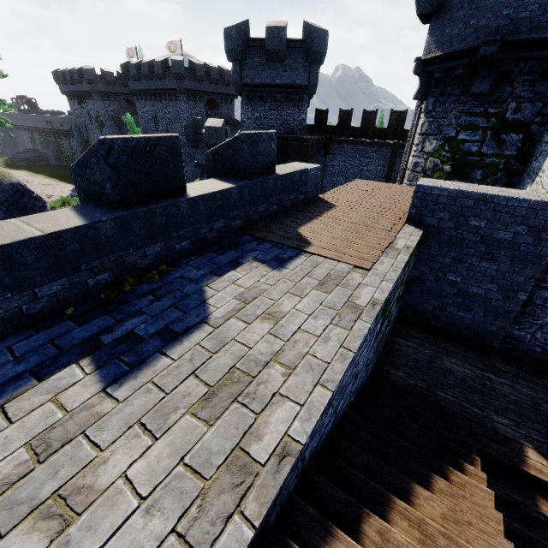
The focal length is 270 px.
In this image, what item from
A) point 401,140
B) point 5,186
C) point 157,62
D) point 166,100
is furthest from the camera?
point 166,100

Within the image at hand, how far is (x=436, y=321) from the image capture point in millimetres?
7848

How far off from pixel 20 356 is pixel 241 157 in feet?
16.8

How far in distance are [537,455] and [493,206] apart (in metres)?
4.92

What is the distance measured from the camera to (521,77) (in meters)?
8.43

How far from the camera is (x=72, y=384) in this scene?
107 inches

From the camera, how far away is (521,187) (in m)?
8.77

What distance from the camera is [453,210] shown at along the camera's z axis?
6.55 metres

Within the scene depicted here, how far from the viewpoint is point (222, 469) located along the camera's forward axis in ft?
6.91

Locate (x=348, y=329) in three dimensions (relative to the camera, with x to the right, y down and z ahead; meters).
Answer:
(0.96, 0.72, 3.56)

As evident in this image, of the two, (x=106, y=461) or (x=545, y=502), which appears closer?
(x=106, y=461)

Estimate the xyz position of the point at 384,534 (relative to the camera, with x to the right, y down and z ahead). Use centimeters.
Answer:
(90, 213, 224)

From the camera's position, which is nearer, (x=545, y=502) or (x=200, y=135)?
(x=545, y=502)

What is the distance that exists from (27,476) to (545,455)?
758 cm

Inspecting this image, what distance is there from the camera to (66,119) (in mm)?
55250

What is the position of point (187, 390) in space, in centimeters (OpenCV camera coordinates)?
(-85, 114, 269)

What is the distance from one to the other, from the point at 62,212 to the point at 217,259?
2.39 meters

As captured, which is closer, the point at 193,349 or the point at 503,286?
the point at 193,349

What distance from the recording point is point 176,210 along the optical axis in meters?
4.71

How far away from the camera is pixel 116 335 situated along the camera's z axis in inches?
130

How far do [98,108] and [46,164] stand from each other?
31.9 metres

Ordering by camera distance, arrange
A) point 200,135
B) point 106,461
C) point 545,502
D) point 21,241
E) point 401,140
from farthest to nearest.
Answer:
point 200,135, point 401,140, point 545,502, point 21,241, point 106,461

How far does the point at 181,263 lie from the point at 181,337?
200cm
